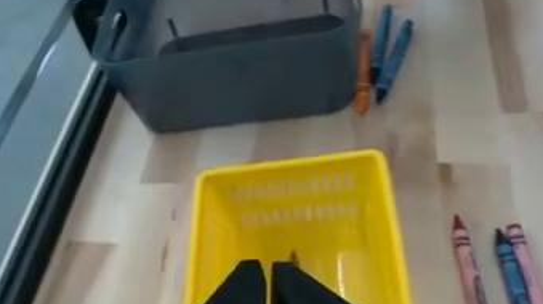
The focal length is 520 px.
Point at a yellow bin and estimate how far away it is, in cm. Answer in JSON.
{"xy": [306, 207], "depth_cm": 33.3}
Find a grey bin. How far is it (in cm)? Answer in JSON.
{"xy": [225, 50], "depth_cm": 35.3}
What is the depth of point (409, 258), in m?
0.32
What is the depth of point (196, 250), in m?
0.29
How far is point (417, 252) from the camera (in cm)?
31.9
